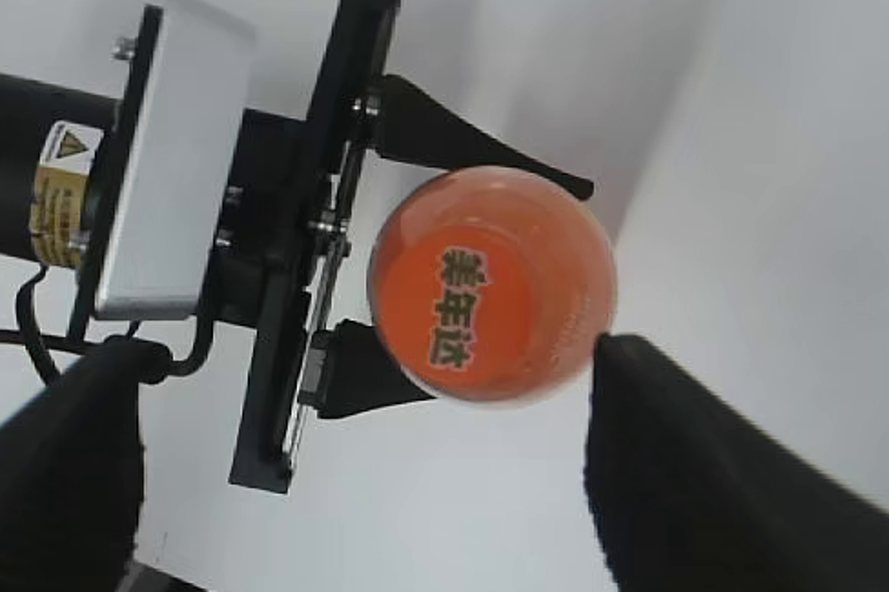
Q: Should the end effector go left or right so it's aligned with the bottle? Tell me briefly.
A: Right, no doubt.
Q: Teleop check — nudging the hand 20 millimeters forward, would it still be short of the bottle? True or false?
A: true
